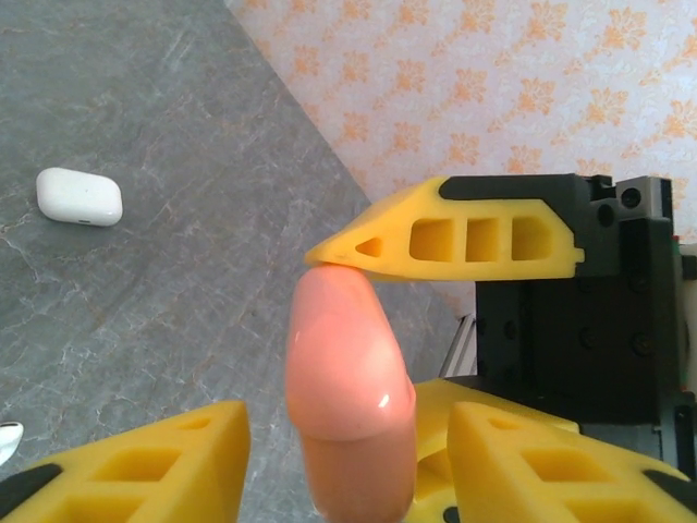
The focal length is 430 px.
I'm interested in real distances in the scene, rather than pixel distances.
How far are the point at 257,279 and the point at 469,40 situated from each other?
46.8cm

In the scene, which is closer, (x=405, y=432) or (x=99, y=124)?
(x=405, y=432)

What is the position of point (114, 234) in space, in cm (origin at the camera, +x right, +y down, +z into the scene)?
(-19.2, -2.3, 35.9)

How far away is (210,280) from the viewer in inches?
15.97

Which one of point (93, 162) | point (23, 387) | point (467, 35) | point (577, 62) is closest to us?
point (23, 387)

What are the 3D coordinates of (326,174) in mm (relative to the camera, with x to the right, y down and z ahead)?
(-26, -134, 656)

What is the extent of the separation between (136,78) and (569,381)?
1.672ft

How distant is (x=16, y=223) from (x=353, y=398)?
34.5 centimetres

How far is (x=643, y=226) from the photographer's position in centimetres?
10.9

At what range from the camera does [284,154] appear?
0.603m

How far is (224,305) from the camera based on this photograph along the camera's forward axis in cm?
40.4

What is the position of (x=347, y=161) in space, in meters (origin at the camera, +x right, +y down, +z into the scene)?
(0.008, -0.180, 0.768)

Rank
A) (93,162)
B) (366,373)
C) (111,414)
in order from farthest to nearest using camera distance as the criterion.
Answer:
1. (93,162)
2. (111,414)
3. (366,373)

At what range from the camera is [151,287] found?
360mm

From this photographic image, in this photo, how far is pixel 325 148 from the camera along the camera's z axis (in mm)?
694

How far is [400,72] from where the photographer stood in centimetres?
67.6

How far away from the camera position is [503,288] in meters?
0.152

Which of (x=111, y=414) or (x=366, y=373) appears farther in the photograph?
(x=111, y=414)

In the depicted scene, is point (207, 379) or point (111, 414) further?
point (207, 379)

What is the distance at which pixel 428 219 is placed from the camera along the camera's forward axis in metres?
0.105

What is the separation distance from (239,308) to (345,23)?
517 millimetres

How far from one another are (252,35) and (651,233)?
2.613 feet

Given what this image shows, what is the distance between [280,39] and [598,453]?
2.643 ft
